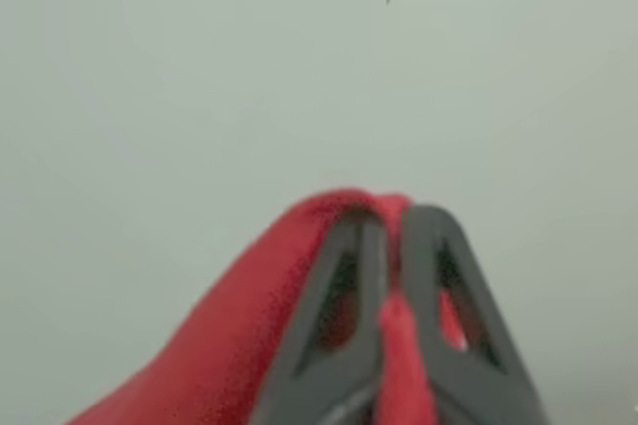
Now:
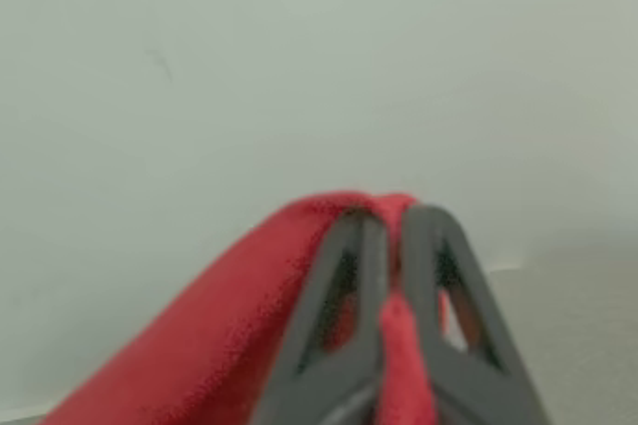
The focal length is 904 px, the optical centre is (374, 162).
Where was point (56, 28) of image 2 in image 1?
[248, 148]
